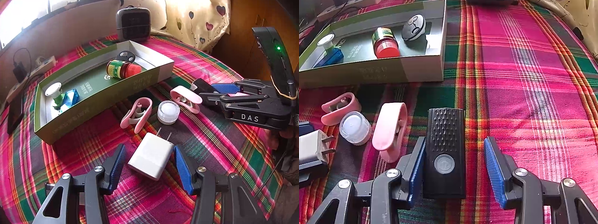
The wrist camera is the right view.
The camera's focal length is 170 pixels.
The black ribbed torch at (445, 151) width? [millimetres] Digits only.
26
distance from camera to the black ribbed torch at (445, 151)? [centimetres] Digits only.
10.6
